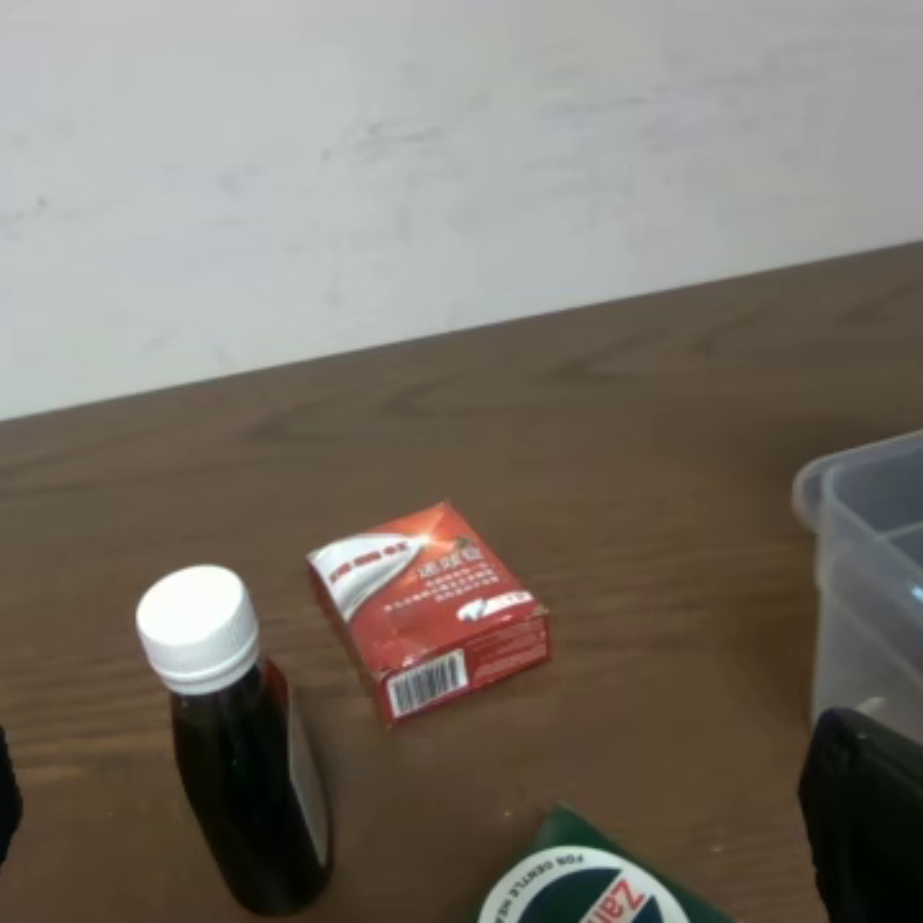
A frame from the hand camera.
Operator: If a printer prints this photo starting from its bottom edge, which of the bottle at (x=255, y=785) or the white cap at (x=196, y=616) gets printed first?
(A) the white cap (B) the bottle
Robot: (B) the bottle
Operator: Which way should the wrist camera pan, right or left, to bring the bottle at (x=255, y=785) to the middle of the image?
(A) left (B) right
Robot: (A) left
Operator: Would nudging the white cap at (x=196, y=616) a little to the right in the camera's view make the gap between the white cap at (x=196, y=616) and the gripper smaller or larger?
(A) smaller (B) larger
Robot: (A) smaller
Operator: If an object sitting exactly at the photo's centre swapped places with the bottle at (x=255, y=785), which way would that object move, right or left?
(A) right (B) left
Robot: (B) left
